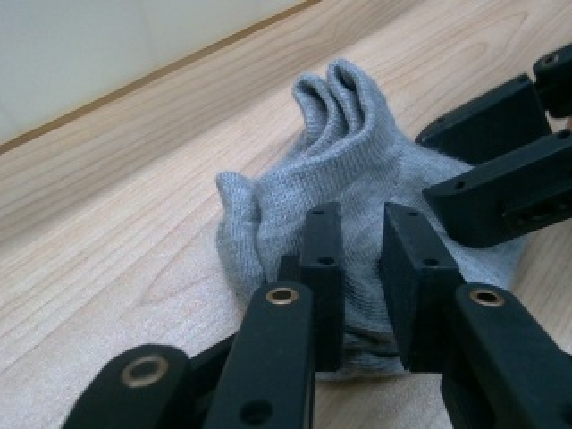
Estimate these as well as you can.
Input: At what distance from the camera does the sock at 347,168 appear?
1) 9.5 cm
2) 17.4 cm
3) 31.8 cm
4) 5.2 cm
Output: 1)
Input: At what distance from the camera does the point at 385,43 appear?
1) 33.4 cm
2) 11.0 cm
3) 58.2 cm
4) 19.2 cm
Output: 4)
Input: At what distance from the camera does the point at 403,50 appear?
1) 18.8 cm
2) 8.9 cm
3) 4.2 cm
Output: 1)
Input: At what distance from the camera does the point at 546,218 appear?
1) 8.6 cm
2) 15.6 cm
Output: 1)
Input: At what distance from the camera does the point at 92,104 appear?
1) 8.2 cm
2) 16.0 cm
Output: 2)
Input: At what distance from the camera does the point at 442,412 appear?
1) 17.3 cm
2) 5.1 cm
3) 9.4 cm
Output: 3)
